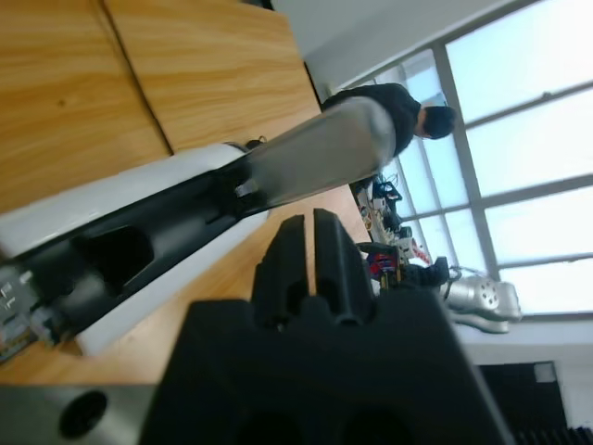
Query: How far away does point (x=579, y=108) sit from the point where this was shot in cm? Just the number.
Result: 193
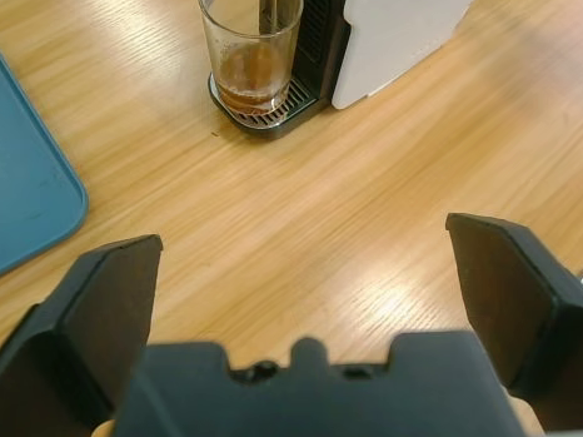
Query: How far away does the wooden tabletop at (x=390, y=189) sit from the point where this was shot in cm? Just the number.
Result: 36
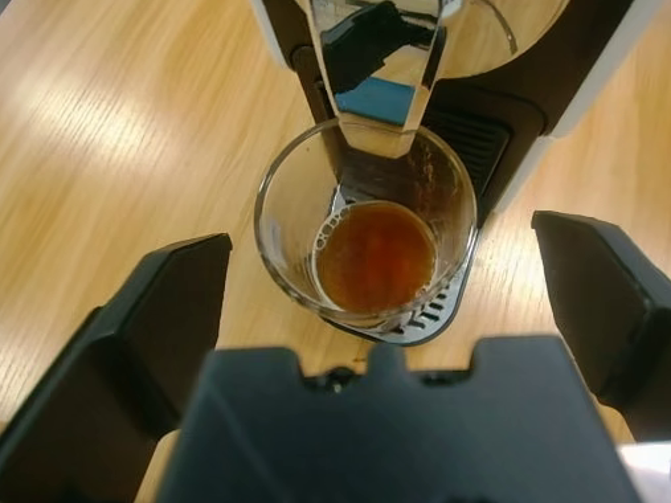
Query: How far away does point (x=440, y=310) sit from the point where this was shot in cm? Just the number.
Result: 20
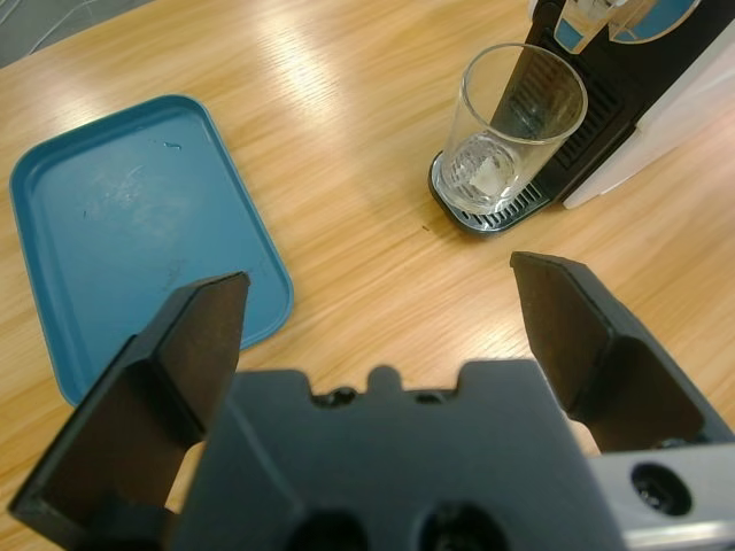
Query: How far away does point (x=442, y=93) sit from the point where this was shot in cm? Just the number.
Result: 33
